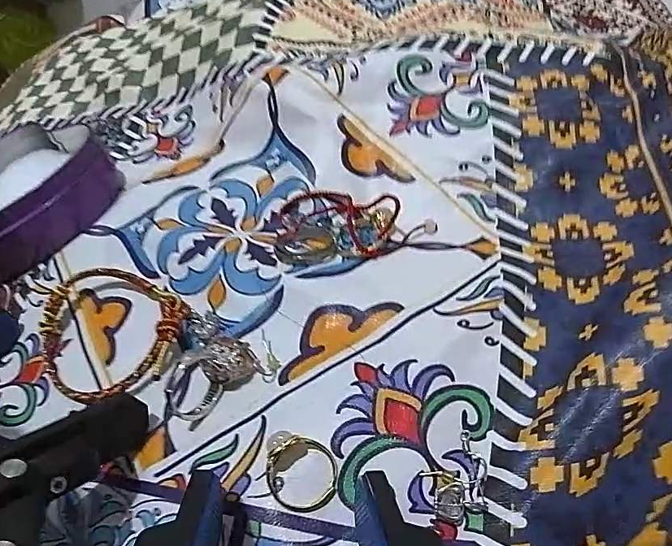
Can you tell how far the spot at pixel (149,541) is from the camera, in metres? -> It's about 0.078 metres away.
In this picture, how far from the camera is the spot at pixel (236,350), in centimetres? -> 15.4 centimetres, roughly.
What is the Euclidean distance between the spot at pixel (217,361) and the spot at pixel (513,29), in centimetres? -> Roughly 20.3 centimetres.
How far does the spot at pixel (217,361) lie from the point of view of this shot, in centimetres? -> Its depth is about 15.3 centimetres.
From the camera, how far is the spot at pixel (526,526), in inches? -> Its depth is about 4.2 inches.
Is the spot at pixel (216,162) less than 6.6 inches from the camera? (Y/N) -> N.
